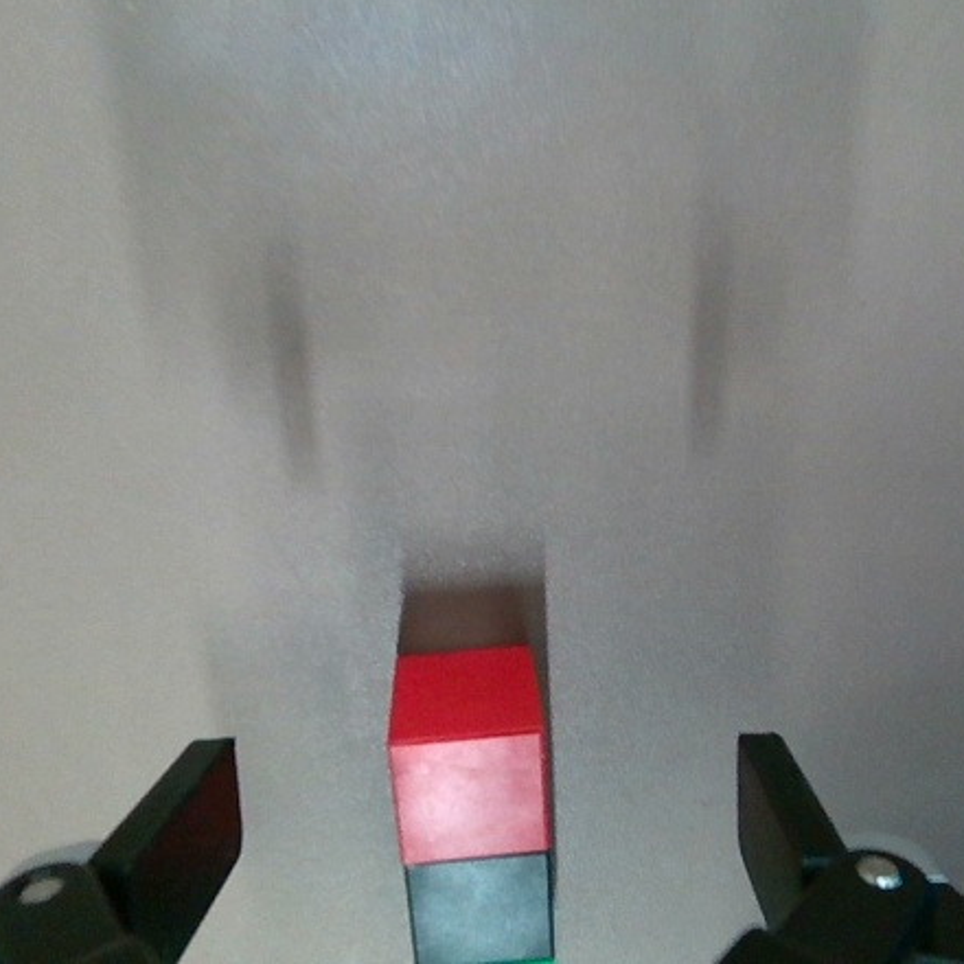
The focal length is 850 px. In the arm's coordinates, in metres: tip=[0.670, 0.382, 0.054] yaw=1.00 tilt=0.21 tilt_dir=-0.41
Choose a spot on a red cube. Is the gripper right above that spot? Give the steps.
Red cube: pixel (469, 752)
Spot straight below the gripper: (491, 607)
Error right in the image ≈ -0.006 m
Error up in the image ≈ -0.015 m
Image right, in the arm's axes = (cos(yaw), sin(yaw)) = (cos(1.00), sin(1.00)) = (0.540, 0.841)
Image up, in the arm's axes = (-sin(yaw), cos(yaw)) = (-0.841, 0.540)
Move = error right × image right + error up × image up = -0.006 × (0.540, 0.841) + (-0.015) × (-0.841, 0.540) = (0.009, -0.013) m
New position = tip + move = (0.670, 0.382) + (0.009, -0.013) = (0.679, 0.369) m
Length of the move = √(0.009² + (-0.013)²) = 0.016 m
Lined up (within 0.02 m)? 0.016 < 0.02, so yes
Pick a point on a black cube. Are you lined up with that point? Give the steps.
Black cube: pixel (483, 905)
Spot straight below the gripper: (491, 607)
Error right in the image ≈ -0.004 m
Error up in the image ≈ -0.060 m
Image right, in the arm's axes = (cos(yaw), sin(yaw)) = (cos(1.00), sin(1.00)) = (0.540, 0.841)
Image up, in the arm's axes = (-sin(yaw), cos(yaw)) = (-0.841, 0.540)
Move = error right × image right + error up × image up = -0.004 × (0.540, 0.841) + (-0.060) × (-0.841, 0.540) = (0.048, -0.036) m
New position = tip + move = (0.670, 0.382) + (0.048, -0.036) = (0.718, 0.346) m
Length of the move = √(0.048² + (-0.036)²) = 0.060 m
Lined up (within 0.02 m)? 0.060 ≥ 0.02, so no
